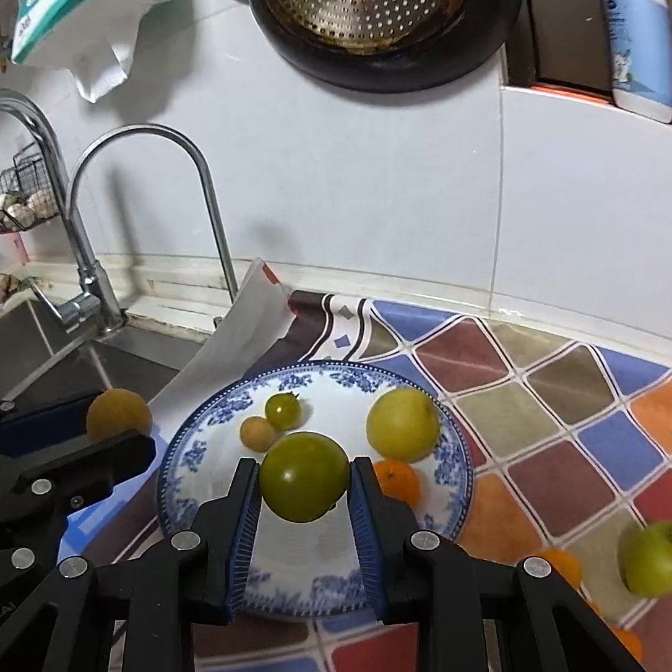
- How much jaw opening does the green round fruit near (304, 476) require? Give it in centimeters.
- ~2.7 centimeters
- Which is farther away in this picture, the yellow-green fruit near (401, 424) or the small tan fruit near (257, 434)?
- the small tan fruit
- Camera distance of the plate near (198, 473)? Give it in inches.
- ~10.4 inches
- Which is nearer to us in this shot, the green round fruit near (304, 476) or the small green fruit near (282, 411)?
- the green round fruit
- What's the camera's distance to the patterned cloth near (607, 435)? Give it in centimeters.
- ~23.7 centimeters
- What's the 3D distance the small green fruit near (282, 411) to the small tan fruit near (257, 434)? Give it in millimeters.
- ~27 millimeters
